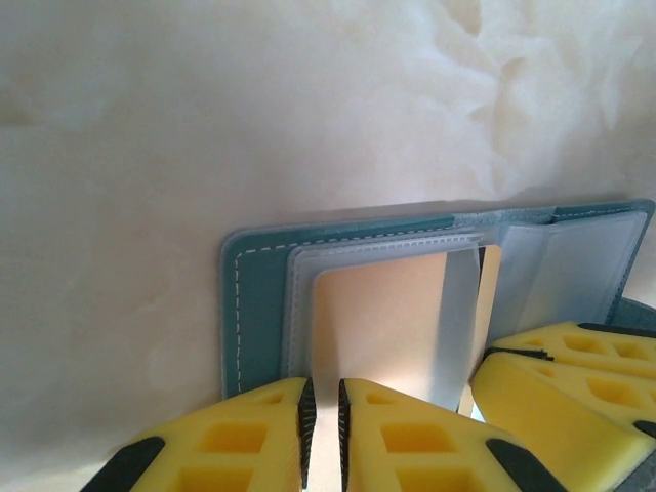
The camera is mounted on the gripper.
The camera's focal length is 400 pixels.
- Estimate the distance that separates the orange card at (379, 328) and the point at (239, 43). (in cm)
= 6.8
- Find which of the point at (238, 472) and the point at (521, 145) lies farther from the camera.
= point at (521, 145)
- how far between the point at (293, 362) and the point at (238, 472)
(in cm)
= 3.3
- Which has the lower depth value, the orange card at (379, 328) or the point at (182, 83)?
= point at (182, 83)
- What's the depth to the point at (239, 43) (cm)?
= 6.5
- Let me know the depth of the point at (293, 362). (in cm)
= 8.9
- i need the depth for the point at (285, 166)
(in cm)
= 7.7
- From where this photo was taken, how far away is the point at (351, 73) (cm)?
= 7.6
